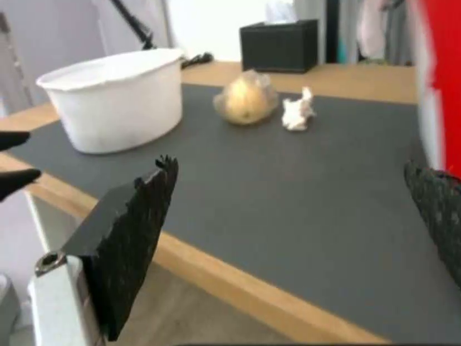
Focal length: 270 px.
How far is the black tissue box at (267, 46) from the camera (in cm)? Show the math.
True size ≈ 22.1 cm
Edges: (241, 46), (317, 46)
Size in pixels = 317 - 241 = 76 px
Depth = focal length · true size / size in pixels = 270 · 22.1 / 76 = 78.5 cm
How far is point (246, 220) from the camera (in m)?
0.278
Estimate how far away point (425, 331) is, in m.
0.183
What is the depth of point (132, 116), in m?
0.409
